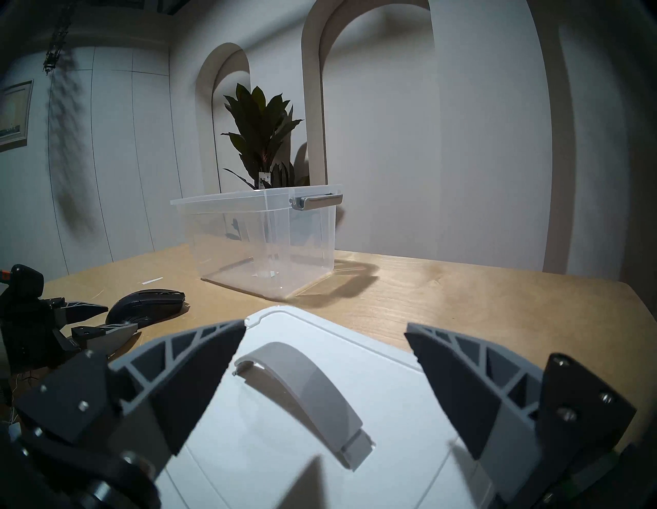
Operator: Which way would you flick the black mouse, right or left from the camera's view, to shrink its gap to the handle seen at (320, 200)?
Robot: right
Operator: A horizontal scan of the image sees the black mouse before the grey latch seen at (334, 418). At which edge, right or left, does the scan finish?
Robot: right
Operator: Suppose the image is a map with north at the bottom. Is the handle north of the grey latch?
Robot: no
Operator: Leaving out the nearer of the potted plant and the grey latch to the camera, is the grey latch the one left?
Robot: no
